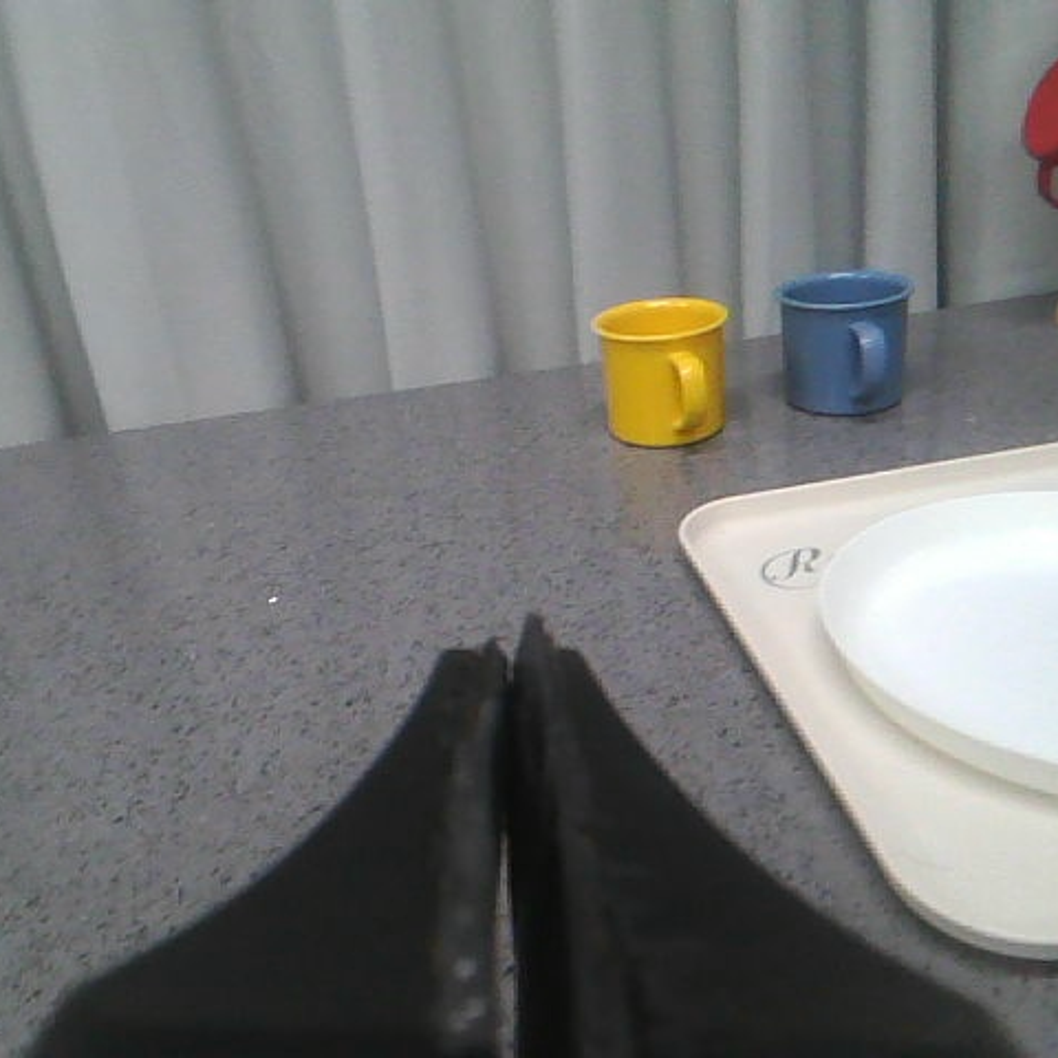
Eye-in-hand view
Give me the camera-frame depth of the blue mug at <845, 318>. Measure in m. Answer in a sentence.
The distance between the lens and the blue mug at <845, 318> is 0.607 meters.

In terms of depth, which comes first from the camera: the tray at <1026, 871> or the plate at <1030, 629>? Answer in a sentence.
Between the tray at <1026, 871> and the plate at <1030, 629>, the lens is nearest to the tray.

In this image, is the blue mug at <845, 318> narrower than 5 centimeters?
No

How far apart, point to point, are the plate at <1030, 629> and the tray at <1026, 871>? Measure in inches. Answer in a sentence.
A string stretched from the plate at <1030, 629> to the tray at <1026, 871> would measure 5.1 inches.

